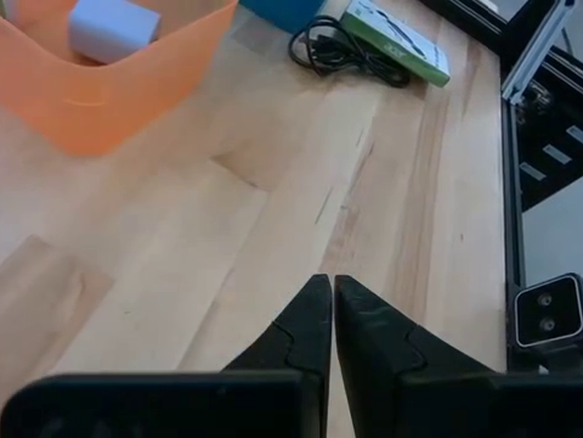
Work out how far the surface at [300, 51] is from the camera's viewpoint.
Along the camera's viewing axis, the surface at [300, 51] is 33.9 centimeters out.
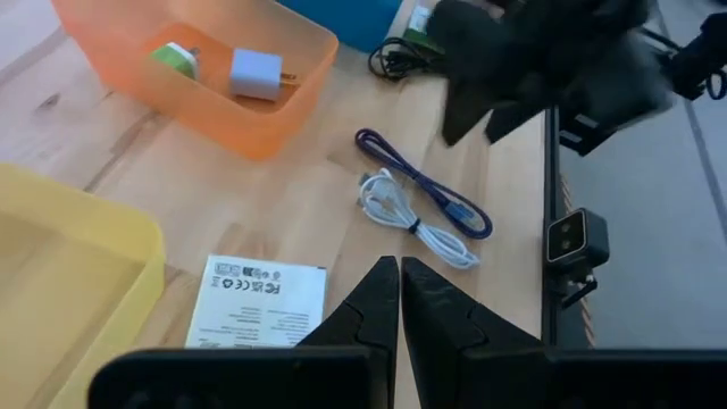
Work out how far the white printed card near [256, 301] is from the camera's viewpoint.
Along the camera's viewing axis, the white printed card near [256, 301] is 24.7 centimeters out.
